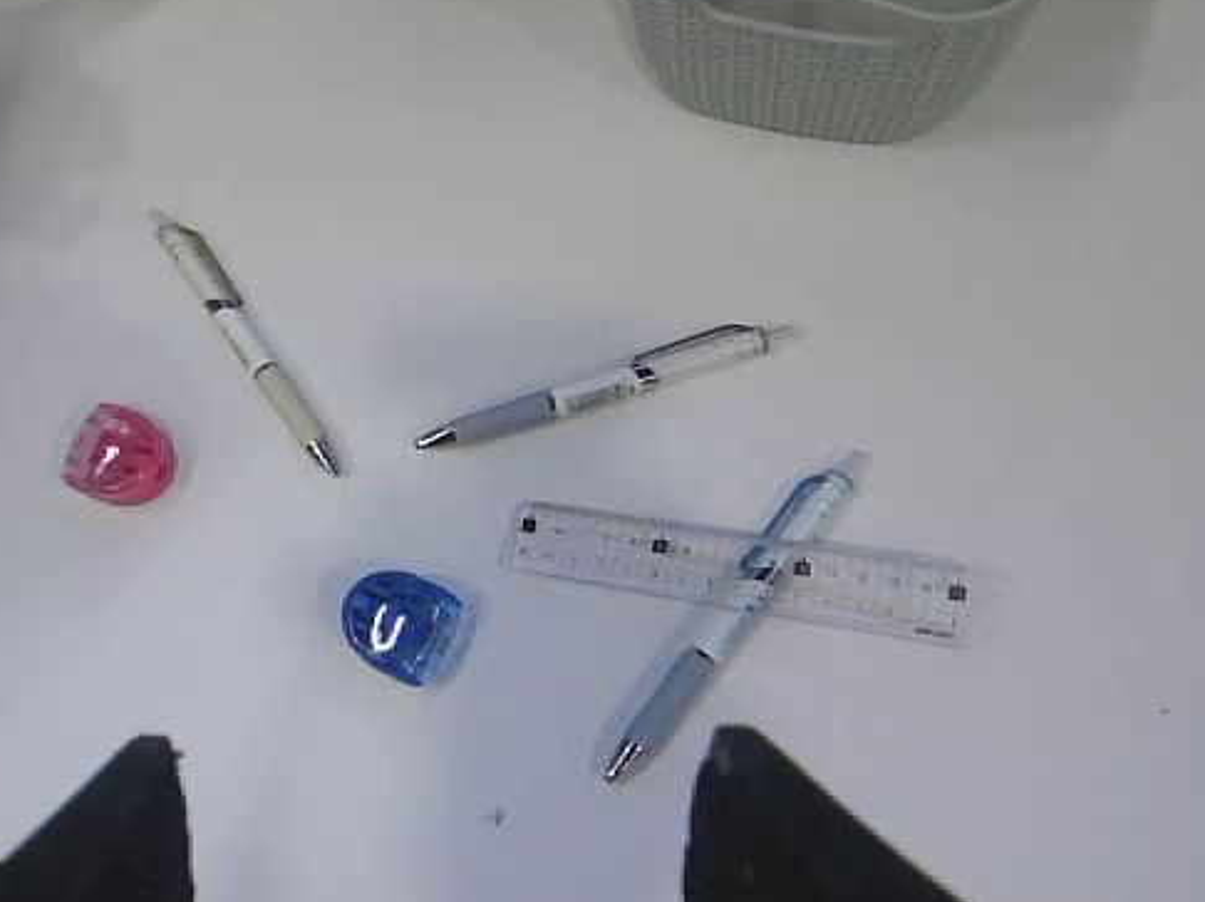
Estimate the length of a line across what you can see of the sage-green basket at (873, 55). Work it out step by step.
Actual size ≈ 13.0 cm
Edges: (643, 53), (1005, 53)
Apparent size = 1005 − 643 = 362 px
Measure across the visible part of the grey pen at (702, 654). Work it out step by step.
Actual size ≈ 14.9 cm
Edges: (609, 782), (851, 452)
Apparent size = √((851 − 609)² + (782 − 452)²) = 409 px
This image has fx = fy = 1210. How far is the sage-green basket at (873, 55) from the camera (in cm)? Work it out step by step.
Distance = focal length × actual size ÷ apparent size = 1210 × 13.0 ÷ 362 = 43.5 cm
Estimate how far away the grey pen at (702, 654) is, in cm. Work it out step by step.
Distance = focal length × actual size ÷ apparent size = 1210 × 14.9 ÷ 409 = 44.1 cm
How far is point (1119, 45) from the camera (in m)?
0.478
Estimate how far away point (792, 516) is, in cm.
43.5
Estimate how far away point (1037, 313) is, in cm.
45.0
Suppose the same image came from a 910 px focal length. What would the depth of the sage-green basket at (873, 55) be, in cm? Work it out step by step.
Distance = focal length × actual size ÷ apparent size = 910 × 13.0 ÷ 362 = 32.7 cm
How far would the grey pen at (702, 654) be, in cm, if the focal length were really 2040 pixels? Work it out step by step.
Distance = focal length × actual size ÷ apparent size = 2040 × 14.9 ÷ 409 = 74.3 cm
